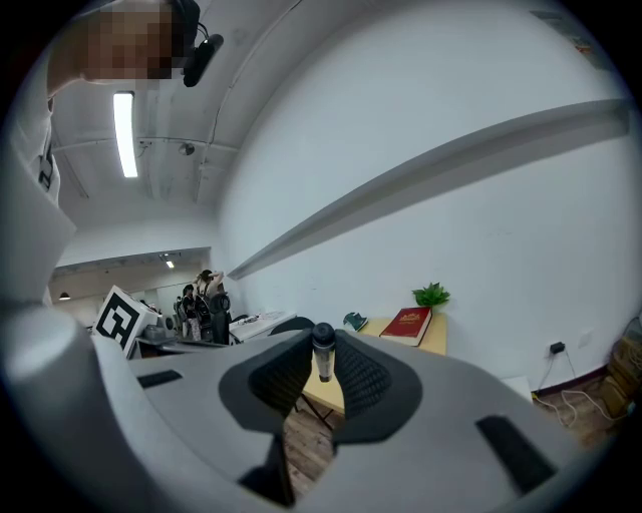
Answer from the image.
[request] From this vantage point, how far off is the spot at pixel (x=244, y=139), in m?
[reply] 1.701
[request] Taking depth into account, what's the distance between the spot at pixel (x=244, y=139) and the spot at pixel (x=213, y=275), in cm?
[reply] 217.6
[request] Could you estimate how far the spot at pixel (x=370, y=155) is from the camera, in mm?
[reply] 661
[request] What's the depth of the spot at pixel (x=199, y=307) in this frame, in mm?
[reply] 1878
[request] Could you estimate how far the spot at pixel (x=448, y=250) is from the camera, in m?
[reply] 0.614
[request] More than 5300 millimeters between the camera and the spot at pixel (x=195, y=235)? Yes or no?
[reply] no
